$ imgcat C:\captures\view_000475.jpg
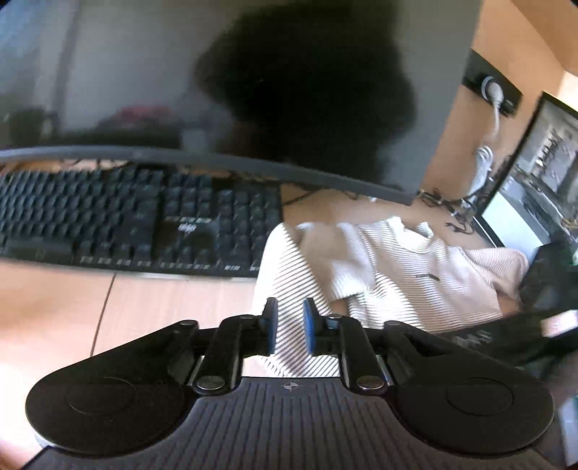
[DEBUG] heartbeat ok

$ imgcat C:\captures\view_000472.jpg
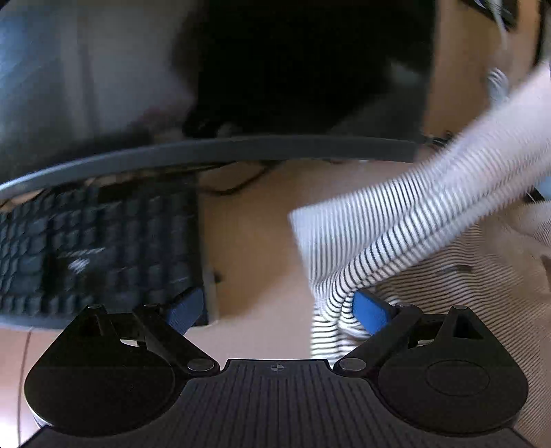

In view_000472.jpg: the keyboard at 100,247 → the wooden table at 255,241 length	11.6 cm
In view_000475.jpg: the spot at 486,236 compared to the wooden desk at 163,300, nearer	The wooden desk at 163,300
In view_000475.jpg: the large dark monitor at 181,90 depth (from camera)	20.4 cm
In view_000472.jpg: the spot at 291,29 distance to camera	10.7 cm
